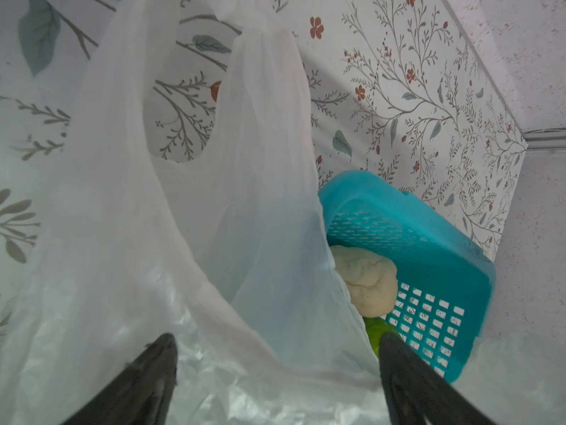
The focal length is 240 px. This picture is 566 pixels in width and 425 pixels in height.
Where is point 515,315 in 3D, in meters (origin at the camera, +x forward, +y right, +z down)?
(0.545, 0.533, 0.219)

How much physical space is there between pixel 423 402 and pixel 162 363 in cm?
8.3

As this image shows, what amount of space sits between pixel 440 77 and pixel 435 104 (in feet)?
0.11

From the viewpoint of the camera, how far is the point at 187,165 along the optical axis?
0.571 feet

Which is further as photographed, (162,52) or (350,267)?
(350,267)

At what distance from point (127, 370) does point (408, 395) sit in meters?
0.09

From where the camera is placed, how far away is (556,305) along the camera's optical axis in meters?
0.50

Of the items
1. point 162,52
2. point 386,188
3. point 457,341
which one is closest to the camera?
point 386,188

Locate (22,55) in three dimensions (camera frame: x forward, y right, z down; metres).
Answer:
(0.123, -0.138, -0.078)

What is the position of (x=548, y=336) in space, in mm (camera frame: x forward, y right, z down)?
(501, 557, 243)

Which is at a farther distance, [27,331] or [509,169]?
[509,169]

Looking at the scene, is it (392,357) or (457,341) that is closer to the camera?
(392,357)

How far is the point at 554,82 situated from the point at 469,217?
0.27 m

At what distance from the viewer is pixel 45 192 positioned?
136 mm

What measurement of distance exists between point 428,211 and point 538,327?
2.027ft

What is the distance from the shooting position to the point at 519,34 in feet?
1.20

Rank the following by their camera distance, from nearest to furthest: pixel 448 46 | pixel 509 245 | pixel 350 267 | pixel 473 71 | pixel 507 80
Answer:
pixel 350 267, pixel 448 46, pixel 473 71, pixel 507 80, pixel 509 245

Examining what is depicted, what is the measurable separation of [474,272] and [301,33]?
268 millimetres

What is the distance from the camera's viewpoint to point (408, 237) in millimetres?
183

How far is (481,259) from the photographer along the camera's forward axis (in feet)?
0.74

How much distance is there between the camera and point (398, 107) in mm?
287

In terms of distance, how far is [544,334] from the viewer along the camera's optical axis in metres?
0.51

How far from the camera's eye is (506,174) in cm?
50.9
